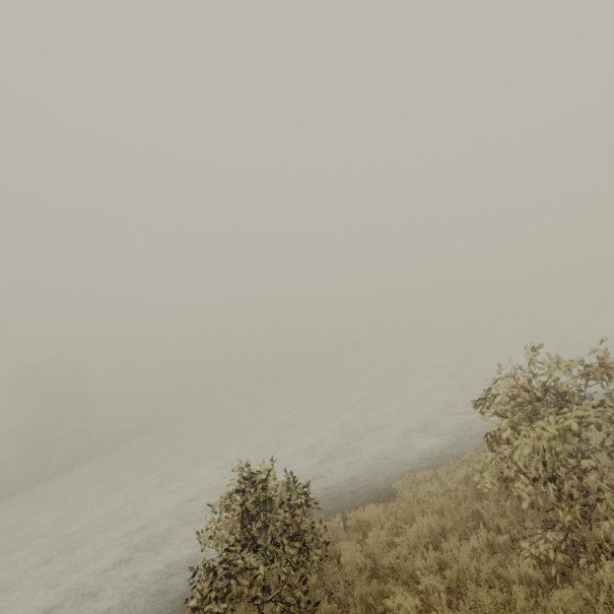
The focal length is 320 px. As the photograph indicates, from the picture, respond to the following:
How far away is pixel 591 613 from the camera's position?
3.72 metres

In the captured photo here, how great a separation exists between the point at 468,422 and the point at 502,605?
25.9 feet

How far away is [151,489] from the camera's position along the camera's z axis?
57.7 ft

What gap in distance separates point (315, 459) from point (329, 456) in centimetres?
66

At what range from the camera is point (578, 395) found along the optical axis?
5518 mm

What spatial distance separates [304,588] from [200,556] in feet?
15.8

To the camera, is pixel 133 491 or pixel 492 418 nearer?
pixel 492 418

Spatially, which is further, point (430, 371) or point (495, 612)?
point (430, 371)

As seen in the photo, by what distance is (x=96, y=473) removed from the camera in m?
27.9

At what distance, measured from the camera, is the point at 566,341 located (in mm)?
17504

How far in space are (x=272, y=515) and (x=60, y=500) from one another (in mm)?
25600

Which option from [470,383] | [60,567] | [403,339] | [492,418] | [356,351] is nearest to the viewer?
[492,418]

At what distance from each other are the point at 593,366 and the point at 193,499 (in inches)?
579

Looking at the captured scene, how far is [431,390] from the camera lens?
17.4 meters

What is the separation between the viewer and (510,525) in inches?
222

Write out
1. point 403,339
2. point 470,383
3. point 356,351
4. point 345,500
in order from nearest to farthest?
point 345,500 → point 470,383 → point 403,339 → point 356,351

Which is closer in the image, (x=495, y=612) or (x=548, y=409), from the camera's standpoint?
(x=495, y=612)

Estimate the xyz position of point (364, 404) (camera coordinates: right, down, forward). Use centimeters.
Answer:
(357, 608, 1969)

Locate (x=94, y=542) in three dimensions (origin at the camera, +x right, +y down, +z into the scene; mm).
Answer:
(-8445, 9466, 12840)
